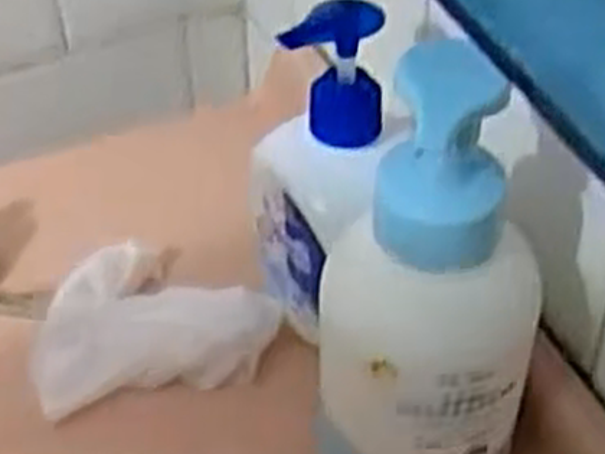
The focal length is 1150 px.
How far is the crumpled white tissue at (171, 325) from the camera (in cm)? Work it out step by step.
Edges: (29, 368), (281, 313)
Real span ≈ 12.1 cm
Span in the image = √((281 − 29)² + (368 − 313)²) = 258 px
Depth = focal length × real span ÷ span in the image = 1150 × 12.1 ÷ 258 = 53.9 cm
